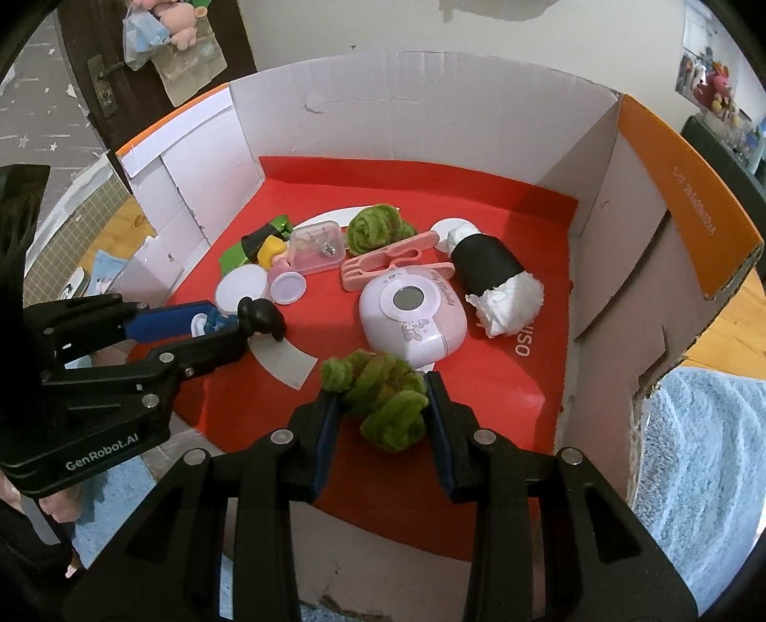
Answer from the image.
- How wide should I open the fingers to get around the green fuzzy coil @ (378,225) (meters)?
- 0.033 meters
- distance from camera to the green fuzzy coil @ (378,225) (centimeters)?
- 16.1 centimeters
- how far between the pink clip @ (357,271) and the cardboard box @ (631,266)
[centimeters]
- 13.7 centimeters
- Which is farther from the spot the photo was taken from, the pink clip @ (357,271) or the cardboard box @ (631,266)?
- the pink clip
